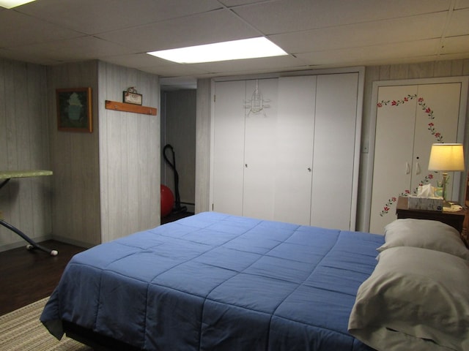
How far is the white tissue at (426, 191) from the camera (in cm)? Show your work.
Edge pixels: (417, 191), (434, 191)
True span ≈ 16.0 cm
Apparent span = 434 - 417 = 17 px
Focal length ≈ 330 px
Distance from the camera = focal length · true span / apparent span = 330 · 16.0 / 17 = 310.6 cm
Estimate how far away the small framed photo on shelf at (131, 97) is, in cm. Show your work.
Edge pixels: (122, 96), (142, 99)
True span ≈ 26.4 cm
Apparent span = √((142 - 122)² + (99 - 96)²) = 20 px
Distance from the camera = focal length · true span / apparent span = 330 · 26.4 / 20 = 435.6 cm
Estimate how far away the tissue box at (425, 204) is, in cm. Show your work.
Edge pixels: (407, 202), (443, 204)
True span ≈ 32.2 cm
Apparent span = √((443 - 407)² + (204 - 202)²) = 36 px
Distance from the camera = focal length · true span / apparent span = 330 · 32.2 / 36 = 295.2 cm
